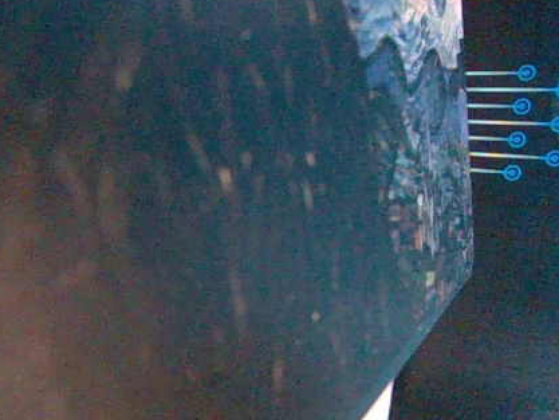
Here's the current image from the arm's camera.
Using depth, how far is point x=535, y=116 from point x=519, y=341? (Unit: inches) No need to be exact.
10
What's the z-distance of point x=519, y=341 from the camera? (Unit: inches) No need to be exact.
24
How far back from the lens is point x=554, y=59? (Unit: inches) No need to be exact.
24
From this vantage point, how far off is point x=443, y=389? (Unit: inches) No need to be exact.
25
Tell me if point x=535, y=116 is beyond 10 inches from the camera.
Yes
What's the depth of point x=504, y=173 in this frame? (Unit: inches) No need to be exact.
24
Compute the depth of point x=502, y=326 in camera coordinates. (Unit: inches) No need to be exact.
24
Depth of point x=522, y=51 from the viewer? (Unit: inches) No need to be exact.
24
